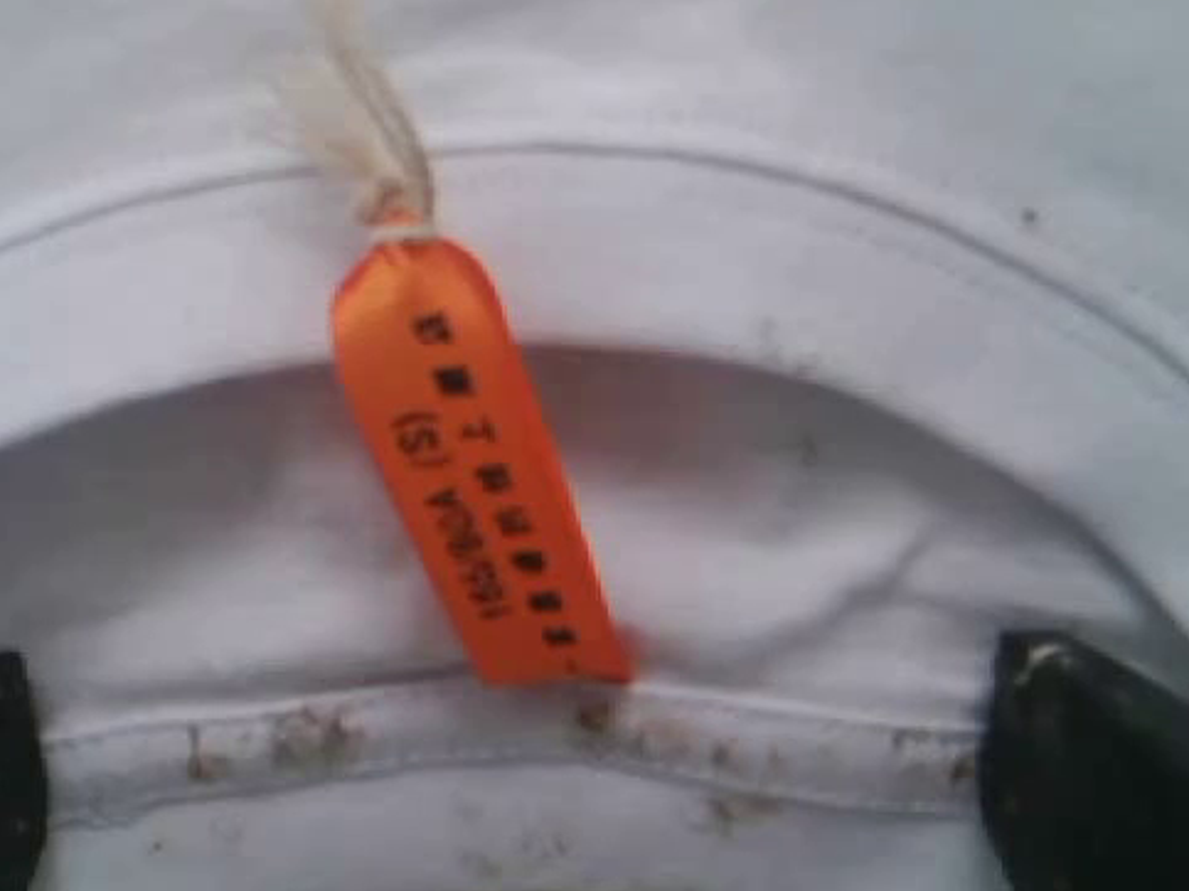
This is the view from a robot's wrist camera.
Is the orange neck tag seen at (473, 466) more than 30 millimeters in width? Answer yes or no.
No
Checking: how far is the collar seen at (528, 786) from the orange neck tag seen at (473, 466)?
4.3 centimeters
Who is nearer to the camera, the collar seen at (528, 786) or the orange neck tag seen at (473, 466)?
The orange neck tag
